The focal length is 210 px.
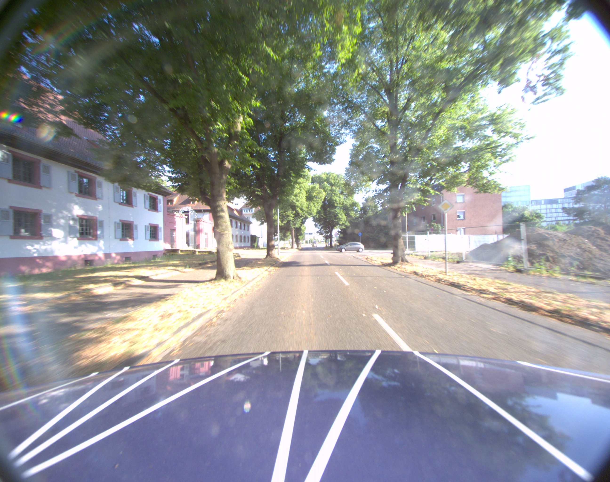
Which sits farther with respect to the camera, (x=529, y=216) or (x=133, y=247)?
(x=529, y=216)

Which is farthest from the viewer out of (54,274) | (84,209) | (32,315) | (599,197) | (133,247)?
(599,197)

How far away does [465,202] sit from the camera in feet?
113

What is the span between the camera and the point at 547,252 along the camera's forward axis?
13.5m

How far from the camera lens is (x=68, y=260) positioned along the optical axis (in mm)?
13636

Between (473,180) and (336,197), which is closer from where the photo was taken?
(473,180)

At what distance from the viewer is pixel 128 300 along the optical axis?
20.0 ft

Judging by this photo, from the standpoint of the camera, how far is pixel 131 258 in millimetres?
18543

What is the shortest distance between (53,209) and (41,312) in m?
12.6

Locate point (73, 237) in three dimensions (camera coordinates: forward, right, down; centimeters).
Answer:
(1395, -1516, -40)

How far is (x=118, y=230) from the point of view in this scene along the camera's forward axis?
17303 mm

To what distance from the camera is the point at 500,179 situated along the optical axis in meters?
11.5

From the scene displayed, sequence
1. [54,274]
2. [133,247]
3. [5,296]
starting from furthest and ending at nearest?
[133,247]
[54,274]
[5,296]

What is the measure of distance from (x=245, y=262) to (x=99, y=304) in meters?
10.6

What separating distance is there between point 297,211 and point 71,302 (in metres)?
35.7

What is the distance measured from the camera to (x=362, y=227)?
43193mm

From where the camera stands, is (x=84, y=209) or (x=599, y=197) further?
(x=599, y=197)

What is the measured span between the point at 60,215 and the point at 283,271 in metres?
14.4

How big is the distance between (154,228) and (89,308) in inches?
769

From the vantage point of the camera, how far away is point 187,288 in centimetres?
744

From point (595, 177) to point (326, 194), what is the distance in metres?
69.6

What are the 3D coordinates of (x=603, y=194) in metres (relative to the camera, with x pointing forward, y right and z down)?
(51.66, 71.75, -11.83)

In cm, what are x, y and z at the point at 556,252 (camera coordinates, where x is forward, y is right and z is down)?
(1324, 1549, 59)
